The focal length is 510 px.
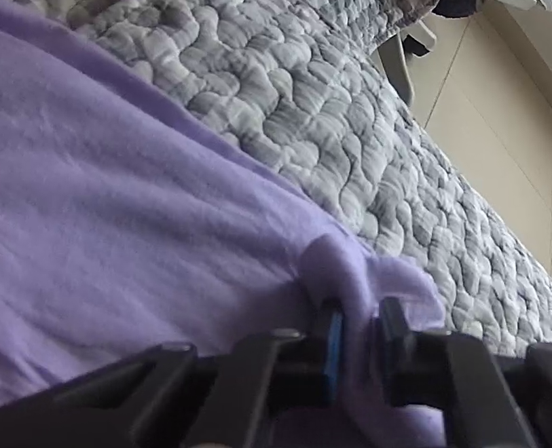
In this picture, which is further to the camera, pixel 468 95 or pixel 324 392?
pixel 468 95

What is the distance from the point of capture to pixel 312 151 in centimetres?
22.7

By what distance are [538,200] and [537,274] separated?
1322 mm

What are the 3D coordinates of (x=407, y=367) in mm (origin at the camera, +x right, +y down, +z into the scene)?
(26, 30, 100)

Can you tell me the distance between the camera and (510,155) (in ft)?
4.83

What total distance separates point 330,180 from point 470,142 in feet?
4.03

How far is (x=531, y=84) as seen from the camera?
6.259ft

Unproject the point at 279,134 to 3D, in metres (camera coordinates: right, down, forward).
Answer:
(0.001, -0.039, 0.218)

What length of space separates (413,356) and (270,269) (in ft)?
0.27

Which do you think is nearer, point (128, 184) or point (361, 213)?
point (128, 184)

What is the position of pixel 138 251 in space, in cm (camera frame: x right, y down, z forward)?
(-4.3, 0.9, 15.3)

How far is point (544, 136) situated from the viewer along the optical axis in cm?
177.5

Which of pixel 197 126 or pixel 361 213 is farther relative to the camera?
pixel 361 213

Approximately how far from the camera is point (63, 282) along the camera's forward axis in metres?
0.14

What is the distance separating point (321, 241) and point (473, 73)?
1.57 meters

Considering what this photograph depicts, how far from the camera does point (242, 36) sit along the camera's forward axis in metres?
0.23

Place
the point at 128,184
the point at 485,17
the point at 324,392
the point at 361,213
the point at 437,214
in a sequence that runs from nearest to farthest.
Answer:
the point at 324,392
the point at 128,184
the point at 361,213
the point at 437,214
the point at 485,17

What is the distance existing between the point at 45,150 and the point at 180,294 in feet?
0.20

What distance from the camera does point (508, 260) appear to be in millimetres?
325

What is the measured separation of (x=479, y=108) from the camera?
144.4cm

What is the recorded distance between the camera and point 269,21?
0.25 m

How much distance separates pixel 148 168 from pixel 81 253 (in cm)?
3.7

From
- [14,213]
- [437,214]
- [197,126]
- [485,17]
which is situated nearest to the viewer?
[14,213]
